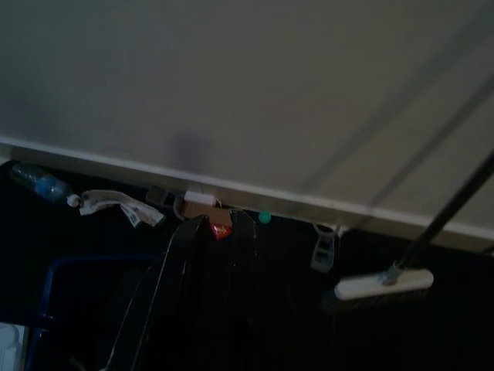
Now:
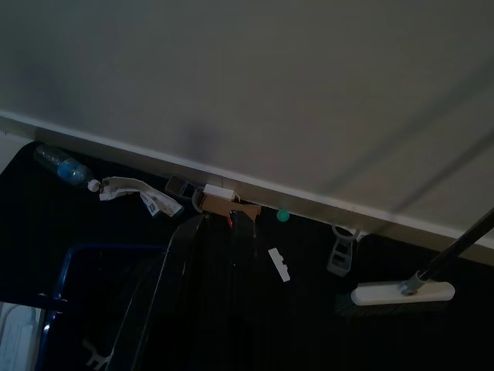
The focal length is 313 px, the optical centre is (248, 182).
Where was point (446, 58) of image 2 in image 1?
[400, 56]
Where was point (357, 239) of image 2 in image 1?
[339, 235]
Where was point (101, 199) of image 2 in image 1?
[81, 213]
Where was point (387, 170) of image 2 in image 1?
[359, 166]
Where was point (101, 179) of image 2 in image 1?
[80, 194]
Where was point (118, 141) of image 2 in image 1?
[96, 154]
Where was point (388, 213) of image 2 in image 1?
[366, 207]
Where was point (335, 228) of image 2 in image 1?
[316, 226]
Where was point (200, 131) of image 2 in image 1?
[176, 140]
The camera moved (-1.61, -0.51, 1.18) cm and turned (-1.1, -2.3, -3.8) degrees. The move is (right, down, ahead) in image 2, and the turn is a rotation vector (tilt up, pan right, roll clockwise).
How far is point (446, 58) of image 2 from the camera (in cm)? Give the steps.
Match in image 1: (400, 56)
Lens distortion: small
Corrected for the turn = (400, 56) rotated by (1.1, 2.3, 3.8) degrees = (426, 57)
Parallax in x = 426 − 446 = -20 px
Pixels from centre = 426 − 248 = 178 px
Depth = (focal length × move right − pixels from centre × move ahead) / parallax = (313 × (-1.61) − 178 × 1.18) / (-20) = (-503.93 − 210.04) / (-20) = -713.97 / (-20) = 35.7 cm
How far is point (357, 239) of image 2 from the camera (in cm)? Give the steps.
Match in image 1: (339, 235)
Lens distortion: small
Corrected for the turn = (339, 235) rotated by (1.1, 2.3, 3.8) degrees = (349, 236)
Parallax in x = 349 − 357 = -8 px, too small to triangulate
Estimated depth ≈ 68.6 cm
